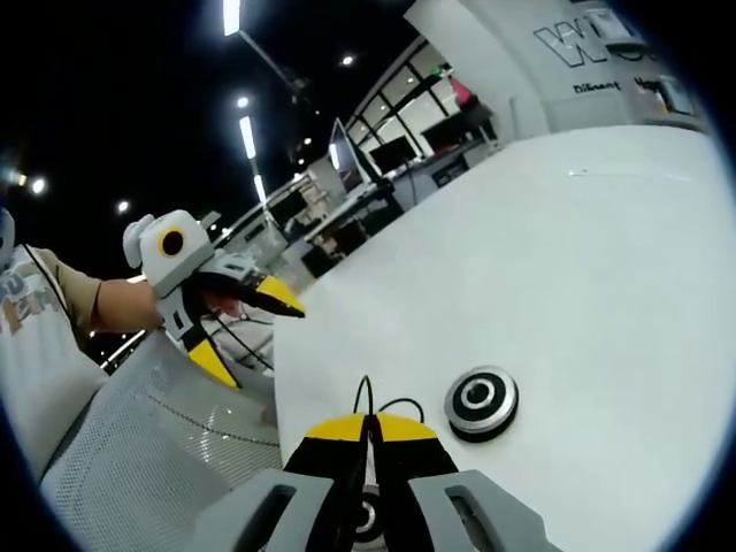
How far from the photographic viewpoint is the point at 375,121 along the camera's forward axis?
3.52 meters

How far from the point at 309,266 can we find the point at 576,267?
11.469 feet

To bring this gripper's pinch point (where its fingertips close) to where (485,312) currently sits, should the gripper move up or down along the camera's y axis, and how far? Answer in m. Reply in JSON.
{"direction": "up", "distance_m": 0.044}

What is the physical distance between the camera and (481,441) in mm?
107

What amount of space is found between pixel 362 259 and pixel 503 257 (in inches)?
12.85

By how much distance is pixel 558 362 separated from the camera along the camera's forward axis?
0.375 feet

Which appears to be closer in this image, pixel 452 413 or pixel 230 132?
pixel 452 413

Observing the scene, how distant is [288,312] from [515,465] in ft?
0.62

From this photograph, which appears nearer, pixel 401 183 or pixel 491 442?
pixel 491 442

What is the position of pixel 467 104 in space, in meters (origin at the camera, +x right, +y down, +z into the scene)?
(0.872, -1.692, 1.581)

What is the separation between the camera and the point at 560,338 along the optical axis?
0.411 feet

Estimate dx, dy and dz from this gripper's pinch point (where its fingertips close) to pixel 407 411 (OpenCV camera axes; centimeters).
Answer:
(2.2, 2.4, 3.3)

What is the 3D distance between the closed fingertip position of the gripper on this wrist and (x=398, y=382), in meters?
0.07

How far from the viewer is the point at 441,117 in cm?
262.4

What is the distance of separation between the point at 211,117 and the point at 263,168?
201.0 centimetres

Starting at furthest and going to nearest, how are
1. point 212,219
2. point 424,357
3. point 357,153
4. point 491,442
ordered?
point 212,219 → point 357,153 → point 424,357 → point 491,442

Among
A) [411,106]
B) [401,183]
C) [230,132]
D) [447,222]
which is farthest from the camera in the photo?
[411,106]

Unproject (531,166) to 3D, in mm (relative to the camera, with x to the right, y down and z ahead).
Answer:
(377, -294, 422)

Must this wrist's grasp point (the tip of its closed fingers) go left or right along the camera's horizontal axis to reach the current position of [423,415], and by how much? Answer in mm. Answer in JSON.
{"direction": "right", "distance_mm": 32}

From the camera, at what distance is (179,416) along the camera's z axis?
21.5 centimetres

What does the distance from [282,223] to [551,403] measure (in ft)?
12.17

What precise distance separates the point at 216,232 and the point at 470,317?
16.438 feet

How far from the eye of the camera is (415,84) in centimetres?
242.8

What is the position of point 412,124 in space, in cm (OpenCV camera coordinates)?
(64.2, -258.7, 309.2)

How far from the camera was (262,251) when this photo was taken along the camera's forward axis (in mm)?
4120

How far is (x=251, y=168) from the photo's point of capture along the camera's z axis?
3.32 metres

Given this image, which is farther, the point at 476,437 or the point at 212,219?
the point at 212,219
